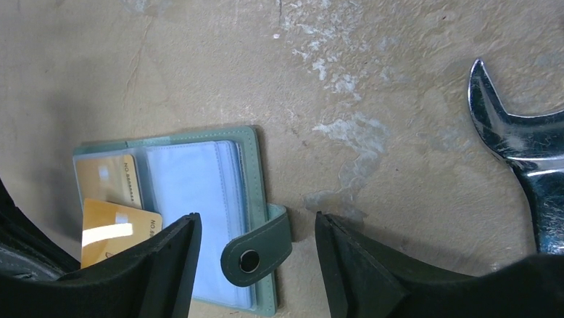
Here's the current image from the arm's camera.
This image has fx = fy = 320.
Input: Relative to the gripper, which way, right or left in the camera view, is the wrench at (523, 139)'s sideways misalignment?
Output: right
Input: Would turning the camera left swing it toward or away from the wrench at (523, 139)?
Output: away from
